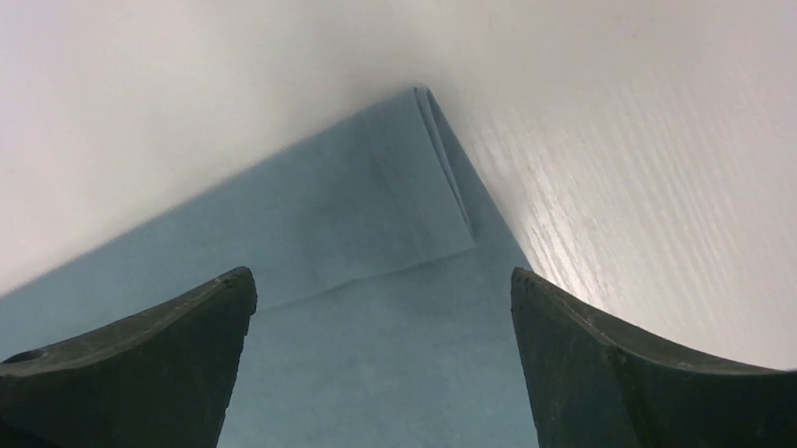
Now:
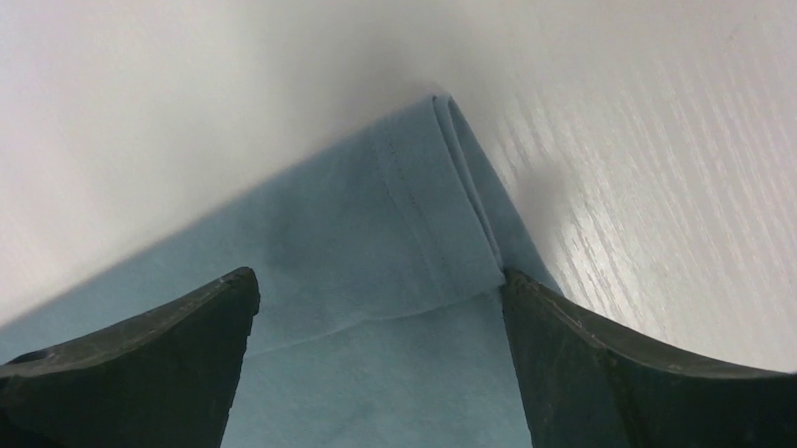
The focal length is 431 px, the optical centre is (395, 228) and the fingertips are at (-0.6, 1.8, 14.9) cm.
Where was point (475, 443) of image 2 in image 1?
[447, 388]
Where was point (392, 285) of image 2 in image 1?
[379, 246]
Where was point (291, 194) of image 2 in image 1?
[290, 169]
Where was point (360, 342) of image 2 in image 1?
[348, 298]
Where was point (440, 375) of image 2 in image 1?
[417, 327]
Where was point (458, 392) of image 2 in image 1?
[433, 342]
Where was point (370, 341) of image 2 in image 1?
[357, 297]
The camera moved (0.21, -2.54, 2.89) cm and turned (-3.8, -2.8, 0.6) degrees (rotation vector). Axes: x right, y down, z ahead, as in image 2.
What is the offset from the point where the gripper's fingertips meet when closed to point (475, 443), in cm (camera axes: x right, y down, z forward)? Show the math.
Same point in image 1: (447, 388)
Lens distortion: small
With the camera's turn undone = (447, 388) rotated by (3.8, 2.8, -0.6) degrees = (469, 357)
Parallax in y = 357 - 443 = -86 px
Pixels from centre = 357 - 228 = 129 px
Depth = (focal length · move down - pixels from centre · move ahead) / parallax = (431 · (-2.54) - 129 · 2.89) / (-86) = (-1094.74 - 372.81) / (-86) = -1467.55 / (-86) = 17.1 cm
Right of the camera = (x - centre x) · depth / focal length = (475 - 395) · 17.1 / 431 = 3.2 cm
Down from the camera = (y - centre y) · depth / focal length = (443 - 228) · 17.1 / 431 = 8.5 cm
Offset = (right, down, depth) - fingertips = (3.2, 8.5, 17.1) - (-0.6, 1.8, 14.9) = (3.8, 6.7, 2.2) cm
Between the fingers? no
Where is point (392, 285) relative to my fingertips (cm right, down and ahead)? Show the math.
Same point in image 1: (379, 246)
Lens distortion: small
With the camera's turn undone = (379, 246) rotated by (3.8, 2.8, -0.6) degrees = (400, 217)
Parallax in y = 217 - 285 = -68 px
Pixels from centre = 217 - 228 = -11 px
Depth = (focal length · move down - pixels from centre · move ahead) / parallax = (431 · (-2.54) - (-11) · 2.89) / (-68) = (-1094.74 - (-31.79)) / (-68) = -1062.95 / (-68) = 15.6 cm
Right of the camera = (x - centre x) · depth / focal length = (392 - 395) · 15.6 / 431 = -0.1 cm
Down from the camera = (y - centre y) · depth / focal length = (285 - 228) · 15.6 / 431 = 2.1 cm
Offset = (right, down, depth) - fingertips = (-0.1, 2.1, 15.6) - (-0.6, 1.8, 14.9) = (0.5, 0.3, 0.7) cm
Between the fingers? yes
